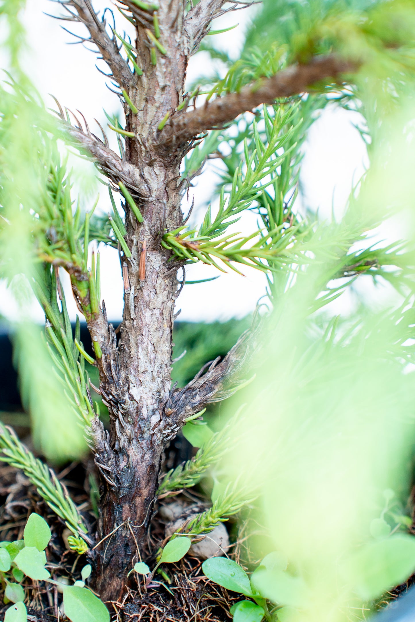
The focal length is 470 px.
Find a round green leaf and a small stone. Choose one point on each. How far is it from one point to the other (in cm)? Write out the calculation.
Round green leaf: at (280, 587), depth ≈ 14.1 cm
Small stone: at (207, 541), depth ≈ 19.1 cm
Offset across the image ≈ 2.4 cm
Depth offset = 19.1 − 14.1 = 5.0 cm
Straight-line distance = √(offset across the image² + depth offset²) = √(2.4² + 5.0²) = 5.5 cm
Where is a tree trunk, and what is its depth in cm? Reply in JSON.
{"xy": [143, 332], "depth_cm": 16.6}
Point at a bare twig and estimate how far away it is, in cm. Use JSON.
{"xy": [215, 379], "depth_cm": 16.8}
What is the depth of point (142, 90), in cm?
14.8
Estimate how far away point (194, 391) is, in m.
0.170
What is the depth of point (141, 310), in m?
0.165
